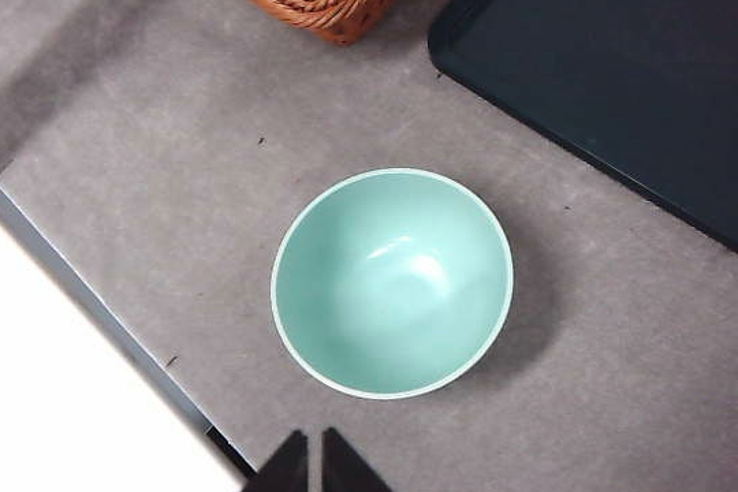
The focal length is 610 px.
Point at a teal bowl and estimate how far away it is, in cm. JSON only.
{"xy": [394, 280], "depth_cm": 35.2}
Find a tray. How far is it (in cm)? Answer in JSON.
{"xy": [607, 90], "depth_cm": 35.2}
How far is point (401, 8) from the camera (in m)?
0.413
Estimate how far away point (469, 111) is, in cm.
37.7
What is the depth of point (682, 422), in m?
0.297
